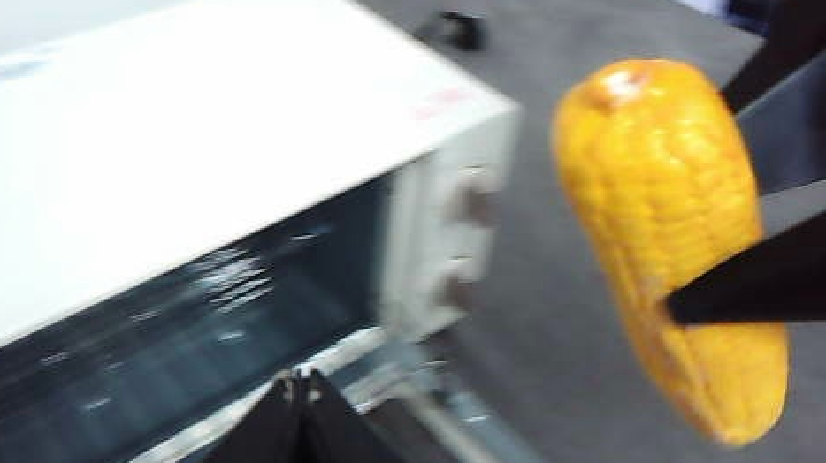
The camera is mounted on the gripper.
Given the gripper's current pointing direction, how far ahead of the fingertips is the corn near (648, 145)?
Options: 28 cm | 14 cm | 7 cm
7 cm
Across and up/down, how far is the corn from where the TCP is pointing?
Options: right by 8 cm, then down by 3 cm | left by 8 cm, then down by 3 cm | left by 8 cm, then up by 3 cm | right by 8 cm, then up by 3 cm
right by 8 cm, then up by 3 cm
